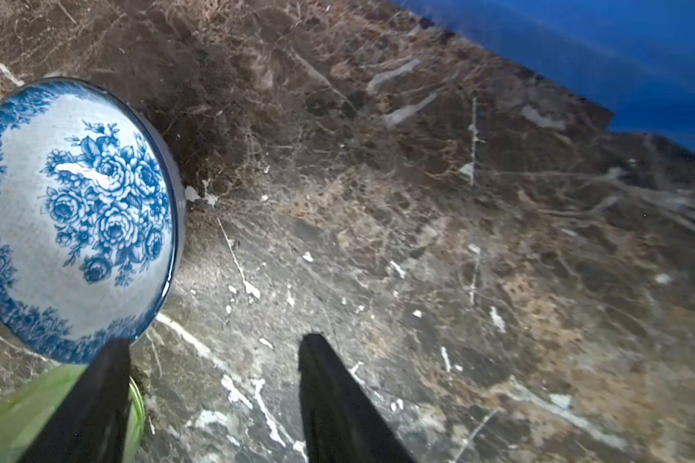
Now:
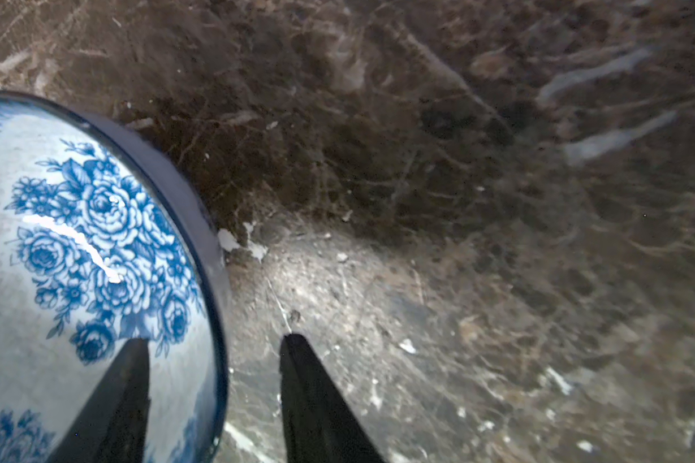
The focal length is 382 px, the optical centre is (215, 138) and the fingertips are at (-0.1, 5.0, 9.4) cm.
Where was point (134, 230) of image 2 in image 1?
[128, 187]
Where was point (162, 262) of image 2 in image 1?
[146, 207]
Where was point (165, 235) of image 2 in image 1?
[149, 187]
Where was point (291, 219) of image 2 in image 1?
[232, 175]
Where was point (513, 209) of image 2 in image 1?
[360, 157]
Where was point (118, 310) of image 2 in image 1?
[115, 246]
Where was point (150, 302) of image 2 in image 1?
[137, 238]
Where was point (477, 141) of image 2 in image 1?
[338, 116]
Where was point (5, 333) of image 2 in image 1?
[35, 260]
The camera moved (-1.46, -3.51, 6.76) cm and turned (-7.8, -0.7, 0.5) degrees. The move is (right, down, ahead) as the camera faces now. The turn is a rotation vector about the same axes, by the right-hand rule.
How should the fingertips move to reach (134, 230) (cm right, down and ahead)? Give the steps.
Same point in image 1: (128, 187)
Lens distortion: small
Without the rotation = (128, 187) rotated by (7.8, 0.7, -0.5) degrees = (134, 135)
Shift in y = 135 - 230 = -95 px
Pixels from centre = 135 - 138 = -3 px
Depth = (focal length · move down - pixels from centre · move ahead) / shift = (382 · (-3.51) - (-3) · 6.76) / (-95) = (-1340.82 - (-20.28)) / (-95) = -1320.54 / (-95) = 13.9 cm
Right of the camera ≈ -2.9 cm
Down from the camera ≈ 3.1 cm
From the fingertips = (right, down, depth) - fingertips = (-2.9, 3.1, 13.9) - (-0.1, 5.0, 9.4) = (-2.8, -1.9, 4.5) cm
If I closed now, would that point be between the fingertips? no
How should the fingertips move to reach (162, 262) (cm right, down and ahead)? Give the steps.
Same point in image 1: (146, 207)
Lens distortion: small
Without the rotation = (146, 207) rotated by (7.8, 0.7, -0.5) degrees = (152, 155)
Shift in y = 155 - 262 = -107 px
Pixels from centre = 155 - 138 = 17 px
Depth = (focal length · move down - pixels from centre · move ahead) / shift = (382 · (-3.51) - 17 · 6.76) / (-107) = (-1340.82 - 114.92) / (-107) = -1455.74 / (-107) = 13.6 cm
Right of the camera ≈ -1.9 cm
Down from the camera ≈ 4.1 cm
From the fingertips = (right, down, depth) - fingertips = (-1.9, 4.1, 13.6) - (-0.1, 5.0, 9.4) = (-1.8, -0.9, 4.2) cm
If I closed now, would that point be between the fingertips? no
